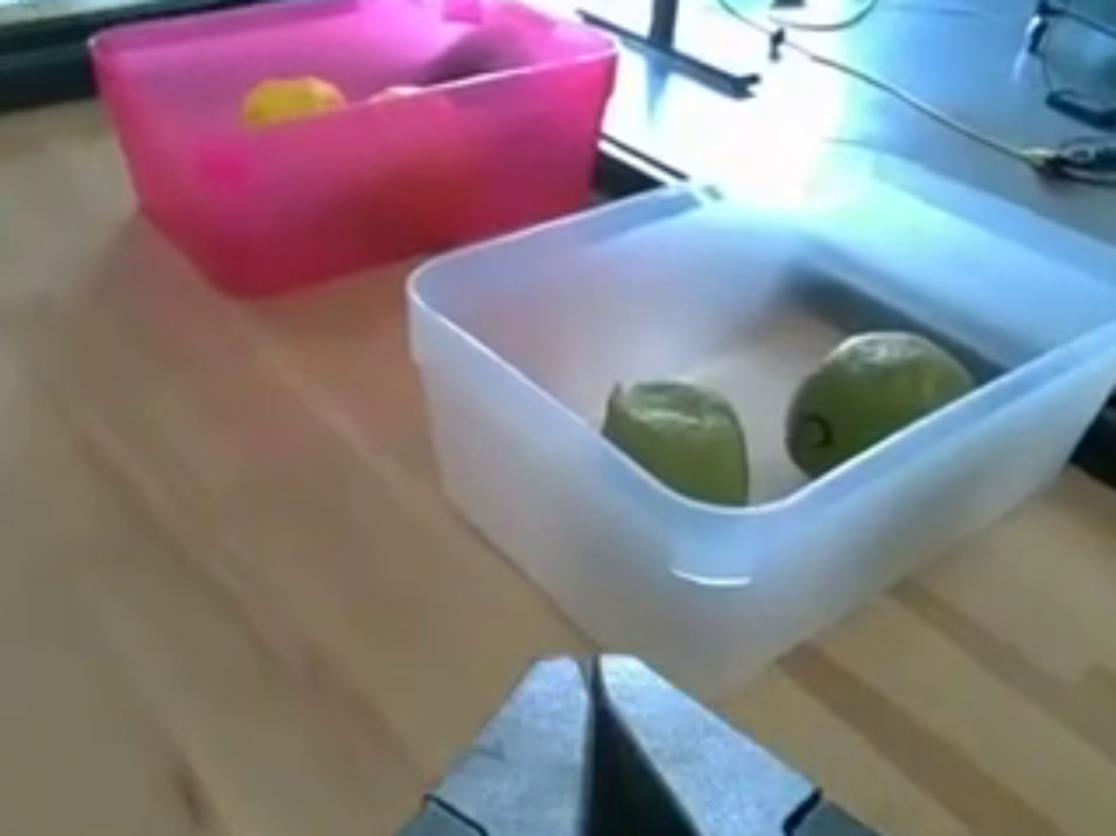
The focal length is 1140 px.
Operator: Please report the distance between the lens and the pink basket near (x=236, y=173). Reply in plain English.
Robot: Close to 15.1 inches.
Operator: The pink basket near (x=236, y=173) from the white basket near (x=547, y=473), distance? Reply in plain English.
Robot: They're about 7.2 inches apart.
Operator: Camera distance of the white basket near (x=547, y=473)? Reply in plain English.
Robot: It's about 10.6 inches away.
